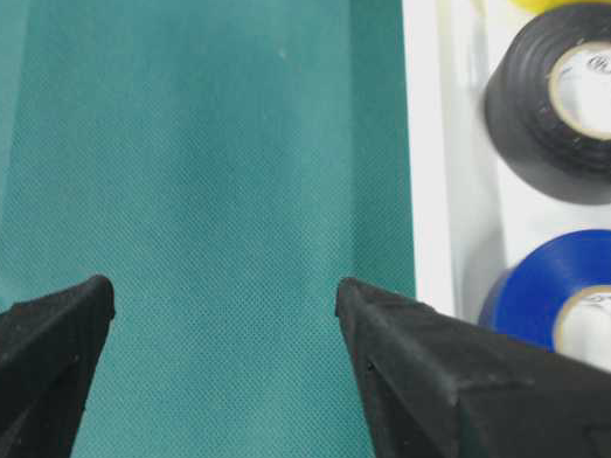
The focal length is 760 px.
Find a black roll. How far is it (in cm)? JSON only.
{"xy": [568, 159], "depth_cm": 25.2}
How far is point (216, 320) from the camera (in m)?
0.26
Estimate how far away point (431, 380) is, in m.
0.10
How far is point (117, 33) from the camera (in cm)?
28.9
